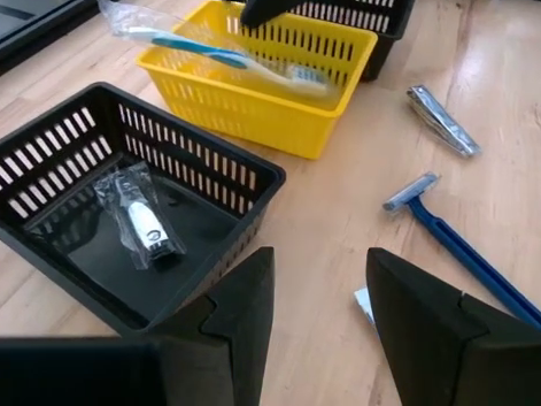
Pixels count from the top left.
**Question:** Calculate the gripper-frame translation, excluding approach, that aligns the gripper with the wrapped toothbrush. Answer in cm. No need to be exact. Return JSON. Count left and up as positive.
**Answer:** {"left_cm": 6, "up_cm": 6}

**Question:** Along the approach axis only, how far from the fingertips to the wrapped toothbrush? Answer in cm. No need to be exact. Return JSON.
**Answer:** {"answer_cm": 20}

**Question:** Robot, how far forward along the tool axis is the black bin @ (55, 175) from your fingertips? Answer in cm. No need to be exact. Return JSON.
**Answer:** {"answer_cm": 13}

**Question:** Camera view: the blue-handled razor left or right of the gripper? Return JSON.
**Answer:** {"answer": "right"}

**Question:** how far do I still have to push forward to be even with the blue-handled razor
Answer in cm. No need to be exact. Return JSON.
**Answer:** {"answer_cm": 11}

